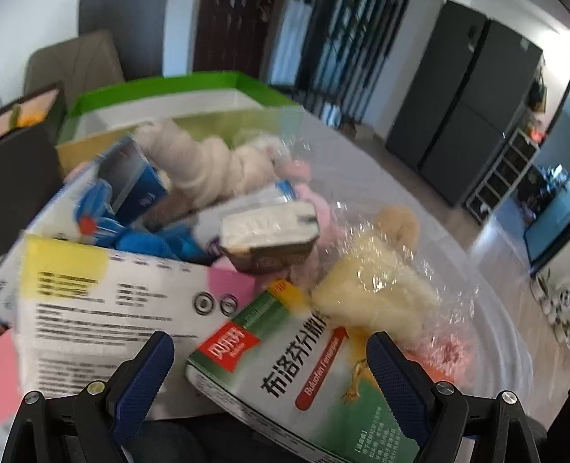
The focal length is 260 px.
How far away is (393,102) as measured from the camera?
2134 millimetres

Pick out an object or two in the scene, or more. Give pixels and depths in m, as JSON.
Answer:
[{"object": "white leaflet box", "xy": [105, 311], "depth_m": 0.093}, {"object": "green-rimmed box", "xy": [172, 89], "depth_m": 0.334}]

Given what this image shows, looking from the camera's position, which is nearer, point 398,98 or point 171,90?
point 171,90

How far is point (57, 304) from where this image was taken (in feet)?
0.26

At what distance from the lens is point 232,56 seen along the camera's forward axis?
8.361 feet

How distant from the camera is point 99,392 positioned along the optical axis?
0.05m

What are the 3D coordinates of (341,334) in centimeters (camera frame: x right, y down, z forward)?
(3.1, 5.5, 12.9)

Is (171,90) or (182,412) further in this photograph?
(171,90)

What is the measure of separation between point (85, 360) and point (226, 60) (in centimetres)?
331.3

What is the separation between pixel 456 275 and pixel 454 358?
0.13m

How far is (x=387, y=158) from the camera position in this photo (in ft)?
7.32

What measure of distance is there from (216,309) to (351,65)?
2.48m

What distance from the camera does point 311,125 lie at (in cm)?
42.0

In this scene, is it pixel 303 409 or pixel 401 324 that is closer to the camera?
pixel 303 409

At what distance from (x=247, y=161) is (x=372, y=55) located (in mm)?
2519

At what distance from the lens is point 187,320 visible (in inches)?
4.63

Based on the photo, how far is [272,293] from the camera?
0.440ft

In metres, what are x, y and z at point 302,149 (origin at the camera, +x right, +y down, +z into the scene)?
(0.025, -0.114, 0.347)
